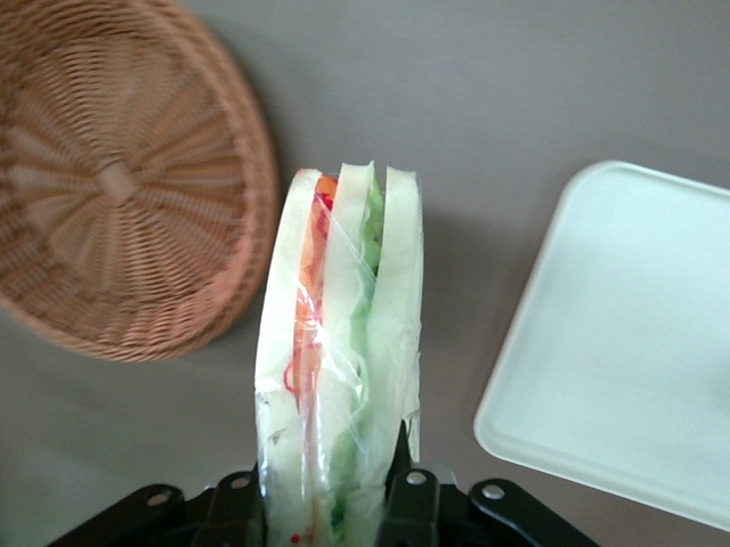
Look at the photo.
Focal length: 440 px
Input: Is the sandwich near [343, 377] less than 49 mm from the camera?
Options: No | Yes
Output: No
Input: How much distance separates the camera from the spot at [603, 192]?
Options: 226 mm | 320 mm
Output: 320 mm
Input: Camera distance of the spot at [525, 248]?
Options: 208 mm | 345 mm
Output: 345 mm
Input: The spot at [124, 31] — depth?
Options: 334 mm | 198 mm
Output: 334 mm
Input: What distance separates the spot at [94, 335] from the camera?
Options: 383 mm | 183 mm
Output: 383 mm
Input: distance from camera to the spot at [605, 472]?
Options: 388 mm | 745 mm
Output: 388 mm
Input: What is the depth value of the spot at [605, 380]?
Options: 608 mm | 363 mm
Output: 363 mm
Input: Tell me the distance between the camera and the spot at [79, 340].
Options: 581 mm | 380 mm
Output: 380 mm
